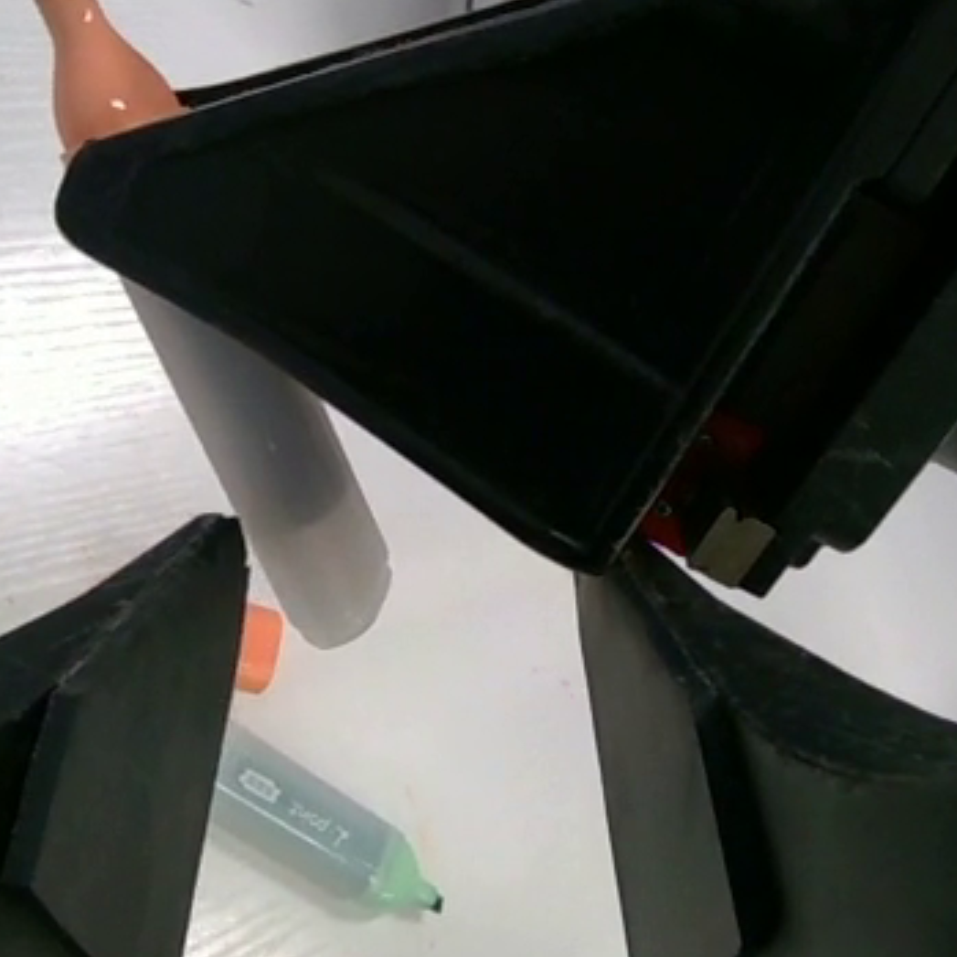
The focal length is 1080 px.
Tell me whether the jaws would still fall short of the green pen once pushed 0.04 m along their axis. Write 1 for yes and 0 for no. 0
Tell me whether the jaws would still fall short of the orange cap @ <264, 656> once pushed 0.02 m along their axis. Write 1 for yes and 0 for no. 1
What's the sideways correction so the jaws line up with the orange cap @ <264, 656>? Answer in a sentence. I need to move sideways to line up with the orange cap @ <264, 656>, and the move is 0.043 m to the left.
quick check: the green pen left or right of the tool tip
Answer in a sentence. Relative to my fingers, the green pen is on my left.
